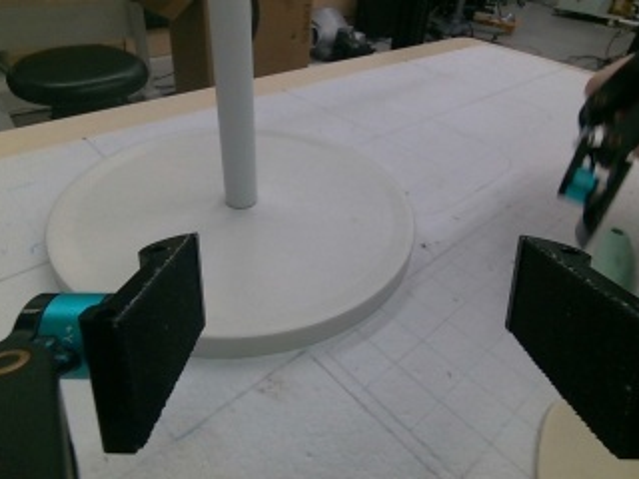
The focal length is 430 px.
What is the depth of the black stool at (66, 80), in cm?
97.6
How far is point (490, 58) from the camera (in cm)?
67.5
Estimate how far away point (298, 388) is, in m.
0.173
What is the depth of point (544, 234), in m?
0.278
